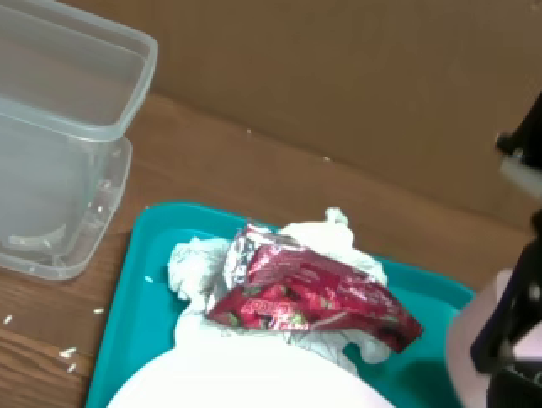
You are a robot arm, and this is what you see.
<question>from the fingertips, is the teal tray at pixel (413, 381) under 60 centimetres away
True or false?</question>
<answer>true</answer>
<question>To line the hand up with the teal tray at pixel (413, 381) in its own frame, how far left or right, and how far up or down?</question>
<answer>12.0 centimetres to the right, 19.7 centimetres down</answer>
